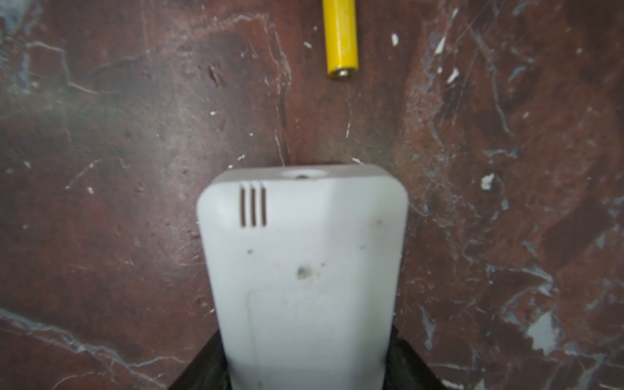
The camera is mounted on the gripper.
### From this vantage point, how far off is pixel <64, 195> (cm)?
8.6 centimetres.

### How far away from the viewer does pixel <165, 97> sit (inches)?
3.2 inches.

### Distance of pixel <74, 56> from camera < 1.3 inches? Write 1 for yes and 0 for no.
0

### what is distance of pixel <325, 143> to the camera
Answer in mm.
86 millimetres.

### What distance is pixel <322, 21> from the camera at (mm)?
78 millimetres.

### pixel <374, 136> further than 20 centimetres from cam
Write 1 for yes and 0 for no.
0

